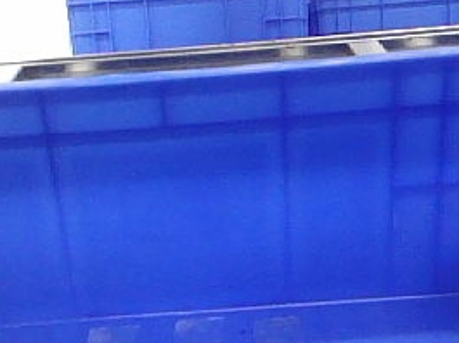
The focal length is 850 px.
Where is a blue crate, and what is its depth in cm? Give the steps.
Position in the image: (257, 6)
Edges: (70, 21), (307, 2)
Apparent span = sqrt((307 - 70)^2 + (21 - 2)^2) = 238 px
True span: about 42.1 cm
Depth = focal length * true span / apparent span = 850 * 42.1 / 238 = 150.4 cm
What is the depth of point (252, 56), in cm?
116.6
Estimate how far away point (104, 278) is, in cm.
54.1
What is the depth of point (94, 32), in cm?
151.7
